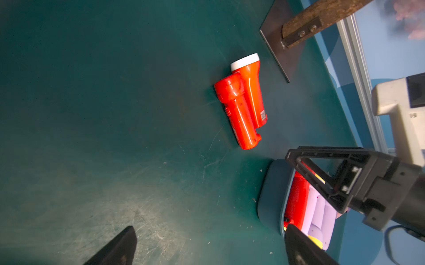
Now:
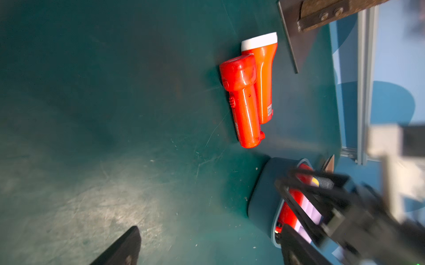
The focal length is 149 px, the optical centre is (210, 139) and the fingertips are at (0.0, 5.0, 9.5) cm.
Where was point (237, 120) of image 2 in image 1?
[234, 126]
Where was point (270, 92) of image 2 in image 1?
[261, 100]
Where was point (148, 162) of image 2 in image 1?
[162, 164]
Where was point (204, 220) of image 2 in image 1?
[214, 218]
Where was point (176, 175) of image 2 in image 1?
[186, 175]
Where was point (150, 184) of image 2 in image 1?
[164, 183]
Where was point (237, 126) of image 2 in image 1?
[235, 131]
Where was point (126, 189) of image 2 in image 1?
[146, 186]
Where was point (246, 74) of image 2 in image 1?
[235, 88]
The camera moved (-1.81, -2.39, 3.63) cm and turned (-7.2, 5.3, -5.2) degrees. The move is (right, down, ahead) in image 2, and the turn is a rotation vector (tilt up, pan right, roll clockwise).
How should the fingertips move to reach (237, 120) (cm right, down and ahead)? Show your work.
Same point in image 1: (234, 126)
Lens distortion: small
With the camera's turn undone = (234, 126) rotated by (7.2, -5.3, 5.2) degrees = (222, 109)
Disparity in x = 222 - 237 = -15 px
Pixels from centre = 222 - 210 = 12 px
Depth = (focal length * move right - pixels from centre * move ahead) / disparity = (149 * (-1.81) - 12 * 3.63) / (-15) = (-269.69 - 43.56) / (-15) = -313.25 / (-15) = 20.9 cm
Right of the camera = (x - centre x) * depth / focal length = (237 - 210) * 20.9 / 149 = 3.8 cm
Down from the camera = (y - centre y) * depth / focal length = (120 - 139) * 20.9 / 149 = -2.7 cm
From the fingertips = (right, down, depth) - fingertips = (3.8, -2.7, 20.9) - (0.0, 5.0, 9.5) = (3.8, -7.7, 11.4) cm
If I closed now, would that point be between the fingertips? no
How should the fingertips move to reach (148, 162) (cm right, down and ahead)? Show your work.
Same point in image 1: (162, 164)
Lens distortion: small
With the camera's turn undone = (162, 164) rotated by (7.2, -5.3, 5.2) degrees = (146, 140)
Disparity in y = 140 - 162 = -22 px
Pixels from centre = 140 - 139 = 1 px
Depth = (focal length * move down - pixels from centre * move ahead) / disparity = (149 * (-2.39) - 1 * 3.63) / (-22) = (-356.11 - 3.63) / (-22) = -359.74 / (-22) = 16.4 cm
Right of the camera: about -6.8 cm
Down from the camera: about 2.3 cm
From the fingertips = (right, down, depth) - fingertips = (-6.8, 2.3, 16.4) - (0.0, 5.0, 9.5) = (-6.8, -2.7, 6.9) cm
If I closed now, would that point be between the fingertips? no
